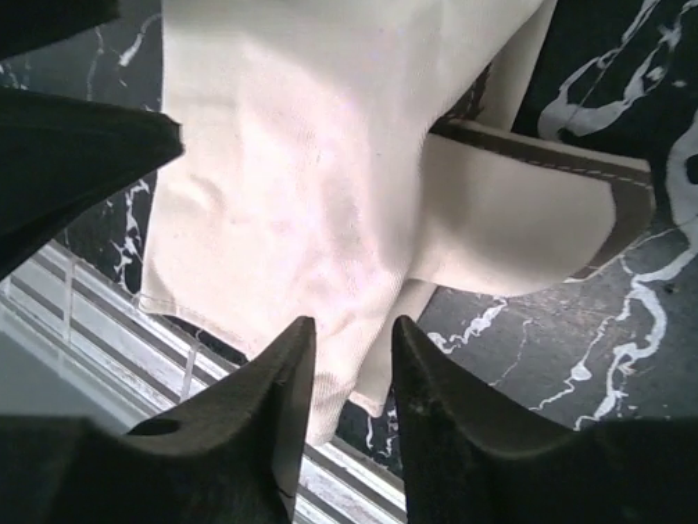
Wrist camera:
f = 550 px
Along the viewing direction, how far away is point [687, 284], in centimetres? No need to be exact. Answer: 17 cm
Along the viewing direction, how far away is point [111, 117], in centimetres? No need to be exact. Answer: 12 cm
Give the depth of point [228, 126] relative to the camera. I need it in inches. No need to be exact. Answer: 8 in
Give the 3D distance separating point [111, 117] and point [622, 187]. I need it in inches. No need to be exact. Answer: 6 in
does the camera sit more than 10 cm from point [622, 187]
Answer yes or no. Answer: yes
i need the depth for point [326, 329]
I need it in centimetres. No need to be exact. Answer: 20 cm
